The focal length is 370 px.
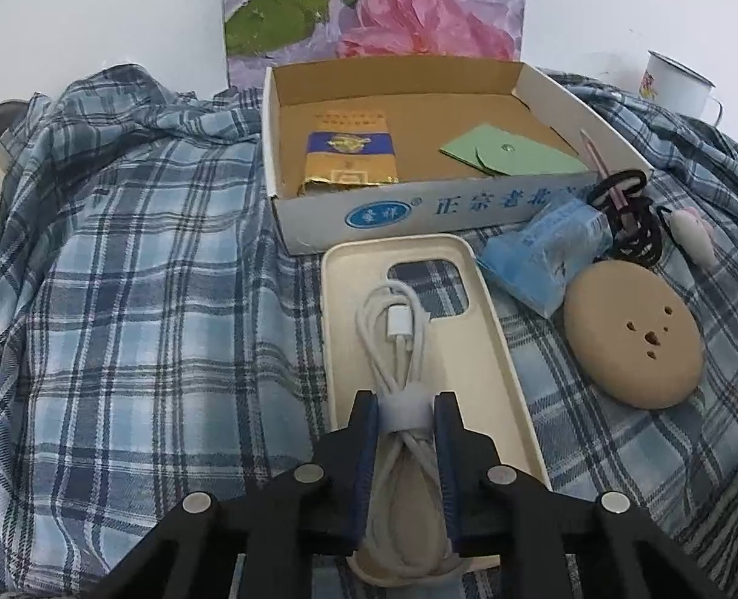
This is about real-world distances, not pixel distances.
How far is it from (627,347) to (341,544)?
0.443 feet

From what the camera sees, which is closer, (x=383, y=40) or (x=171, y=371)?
(x=171, y=371)

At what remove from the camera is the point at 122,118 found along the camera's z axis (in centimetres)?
25.7

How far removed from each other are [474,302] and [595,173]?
0.11 meters

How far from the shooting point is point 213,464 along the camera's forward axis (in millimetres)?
122

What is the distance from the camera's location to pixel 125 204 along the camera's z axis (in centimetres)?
20.7

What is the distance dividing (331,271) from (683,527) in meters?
0.20

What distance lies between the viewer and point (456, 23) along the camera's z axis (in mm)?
281

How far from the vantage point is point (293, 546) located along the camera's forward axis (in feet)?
0.18

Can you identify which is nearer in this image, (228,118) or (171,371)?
(171,371)

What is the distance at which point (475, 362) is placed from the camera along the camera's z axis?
0.476ft

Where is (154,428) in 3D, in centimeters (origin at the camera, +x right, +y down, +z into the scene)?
(-9.2, 5.3, 13.2)

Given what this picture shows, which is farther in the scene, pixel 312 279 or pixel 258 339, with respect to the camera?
pixel 312 279

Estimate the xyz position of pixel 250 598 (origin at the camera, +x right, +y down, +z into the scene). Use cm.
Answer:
(-2.0, 4.7, 4.3)

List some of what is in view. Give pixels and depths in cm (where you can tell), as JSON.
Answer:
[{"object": "blue plaid shirt", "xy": [135, 293], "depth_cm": 17.8}, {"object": "bundled white charging cable", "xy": [399, 335]}, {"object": "cream phone case", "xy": [493, 326], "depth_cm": 15.1}]

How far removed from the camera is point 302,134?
0.25 meters

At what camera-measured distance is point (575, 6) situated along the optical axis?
0.31 meters

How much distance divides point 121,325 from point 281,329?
0.319ft
